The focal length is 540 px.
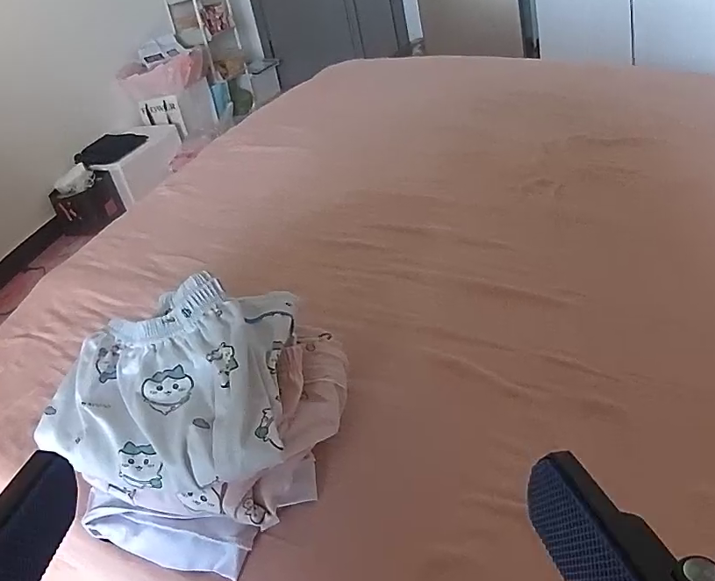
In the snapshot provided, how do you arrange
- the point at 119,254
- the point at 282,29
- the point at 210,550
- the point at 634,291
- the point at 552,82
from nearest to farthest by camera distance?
1. the point at 210,550
2. the point at 634,291
3. the point at 119,254
4. the point at 552,82
5. the point at 282,29

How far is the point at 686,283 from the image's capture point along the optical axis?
1.844 ft

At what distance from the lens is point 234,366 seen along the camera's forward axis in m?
0.382

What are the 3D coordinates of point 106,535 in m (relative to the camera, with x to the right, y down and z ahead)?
(-0.218, 0.219, 0.406)

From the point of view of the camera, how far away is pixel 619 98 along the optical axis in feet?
3.389

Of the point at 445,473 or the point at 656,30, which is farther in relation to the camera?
the point at 656,30

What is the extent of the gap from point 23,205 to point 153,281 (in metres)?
1.428

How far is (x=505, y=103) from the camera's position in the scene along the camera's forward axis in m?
1.065

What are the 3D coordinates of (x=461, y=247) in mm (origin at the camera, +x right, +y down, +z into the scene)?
(134, -55, 683)

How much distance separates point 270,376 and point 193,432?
7.2 centimetres

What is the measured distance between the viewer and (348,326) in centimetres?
59.8

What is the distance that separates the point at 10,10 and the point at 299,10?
1.466m

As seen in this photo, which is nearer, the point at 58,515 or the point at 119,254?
the point at 58,515

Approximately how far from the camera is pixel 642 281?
0.579 metres

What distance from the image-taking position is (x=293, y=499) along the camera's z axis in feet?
1.391

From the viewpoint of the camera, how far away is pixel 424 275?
64.8 centimetres

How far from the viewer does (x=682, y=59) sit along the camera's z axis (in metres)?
1.551

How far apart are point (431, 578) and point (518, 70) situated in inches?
48.22

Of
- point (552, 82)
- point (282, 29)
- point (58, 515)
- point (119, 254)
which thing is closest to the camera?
point (58, 515)

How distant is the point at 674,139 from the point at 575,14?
1.072 meters

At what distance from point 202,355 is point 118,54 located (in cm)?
208.7

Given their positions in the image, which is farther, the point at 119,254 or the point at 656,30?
the point at 656,30

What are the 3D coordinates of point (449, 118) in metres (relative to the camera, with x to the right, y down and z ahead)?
(0.187, -0.342, 1.030)
